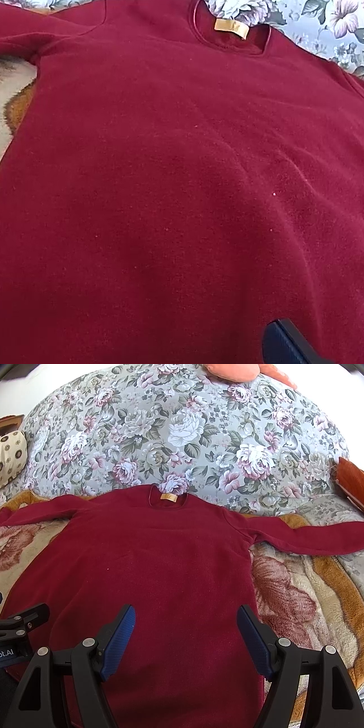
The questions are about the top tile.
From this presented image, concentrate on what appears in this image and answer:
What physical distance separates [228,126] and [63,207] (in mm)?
130

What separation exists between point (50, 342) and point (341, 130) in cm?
28.1

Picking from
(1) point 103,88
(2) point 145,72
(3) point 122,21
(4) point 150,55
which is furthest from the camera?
(3) point 122,21

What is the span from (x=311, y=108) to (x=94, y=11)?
0.265 meters

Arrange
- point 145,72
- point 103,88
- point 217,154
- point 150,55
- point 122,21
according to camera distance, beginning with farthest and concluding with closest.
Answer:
point 122,21 → point 150,55 → point 145,72 → point 103,88 → point 217,154

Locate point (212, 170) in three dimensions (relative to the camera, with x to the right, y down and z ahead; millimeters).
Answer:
(17, -6, 198)

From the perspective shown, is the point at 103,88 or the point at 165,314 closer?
the point at 165,314

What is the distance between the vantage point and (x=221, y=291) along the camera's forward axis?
14.8 centimetres

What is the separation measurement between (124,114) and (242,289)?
135 mm

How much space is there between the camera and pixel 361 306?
16.6 cm

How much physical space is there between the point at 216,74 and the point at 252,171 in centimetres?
13.5

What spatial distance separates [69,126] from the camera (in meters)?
0.209

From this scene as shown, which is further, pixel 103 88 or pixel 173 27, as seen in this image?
pixel 173 27

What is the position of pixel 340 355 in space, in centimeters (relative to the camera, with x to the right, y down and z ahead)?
(8.1, 7.9, 14.4)

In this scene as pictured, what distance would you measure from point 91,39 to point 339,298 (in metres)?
0.290

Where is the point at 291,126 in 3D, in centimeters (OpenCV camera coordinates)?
(8.8, -4.5, 26.9)

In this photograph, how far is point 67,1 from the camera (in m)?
0.400

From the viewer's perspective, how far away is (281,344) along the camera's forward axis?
0.323 feet

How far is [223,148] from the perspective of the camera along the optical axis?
21.9 centimetres

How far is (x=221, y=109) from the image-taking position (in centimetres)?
25.9

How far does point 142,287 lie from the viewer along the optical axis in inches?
5.64

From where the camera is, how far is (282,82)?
340 mm
